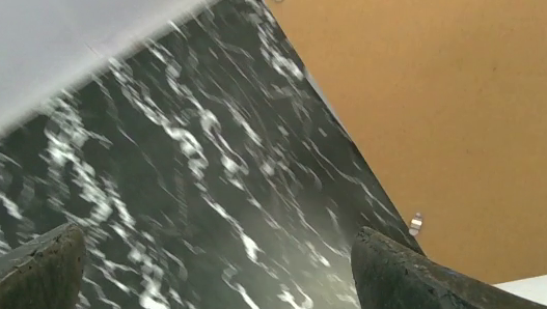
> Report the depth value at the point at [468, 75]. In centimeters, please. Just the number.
32.0
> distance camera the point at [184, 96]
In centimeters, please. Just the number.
61.8
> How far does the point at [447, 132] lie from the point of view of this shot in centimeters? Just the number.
34.4
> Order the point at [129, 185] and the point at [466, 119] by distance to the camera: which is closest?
point at [466, 119]
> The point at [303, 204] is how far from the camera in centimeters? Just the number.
53.0
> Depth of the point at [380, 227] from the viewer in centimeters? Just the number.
51.0
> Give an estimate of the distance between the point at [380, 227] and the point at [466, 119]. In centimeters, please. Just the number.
20.7
